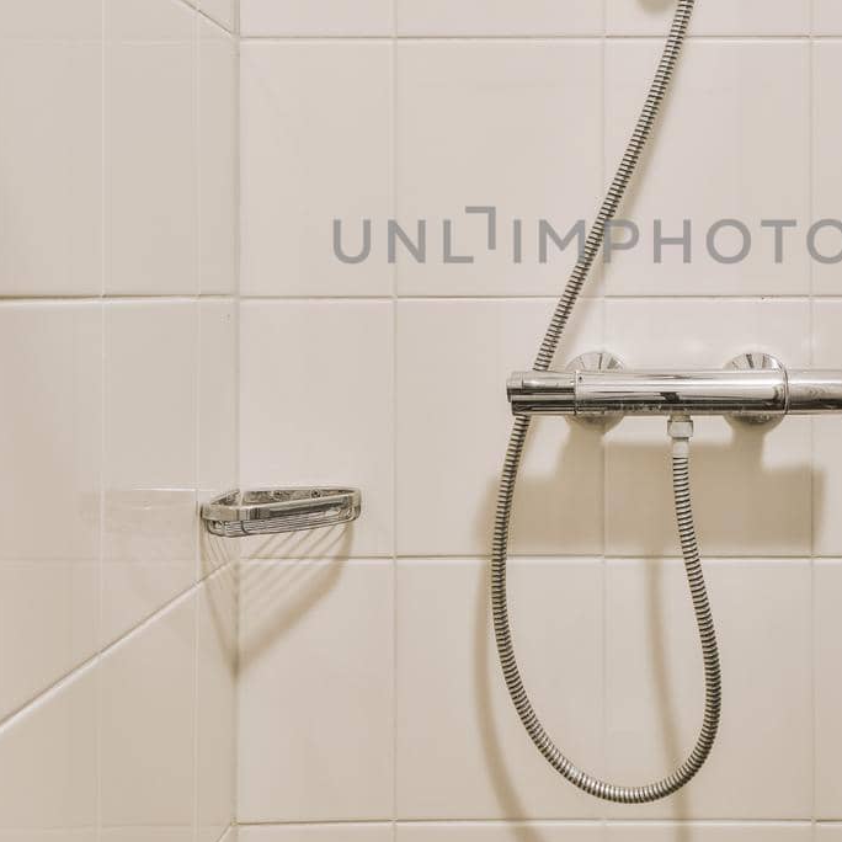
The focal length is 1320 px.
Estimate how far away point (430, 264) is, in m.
1.10
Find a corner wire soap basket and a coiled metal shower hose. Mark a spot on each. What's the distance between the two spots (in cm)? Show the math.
Corner wire soap basket: pixel (278, 510), depth: about 102.6 cm
Coiled metal shower hose: pixel (680, 427), depth: about 102.7 cm
Offset across the image: about 32.0 cm
Depth offset = 102.7 - 102.6 = 0.1 cm
Distance = sqrt(offset across the image^2 + depth offset^2) = sqrt(32.0^2 + 0.1^2) = 32.0 cm
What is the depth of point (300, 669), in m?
1.10
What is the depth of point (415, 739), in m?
1.09
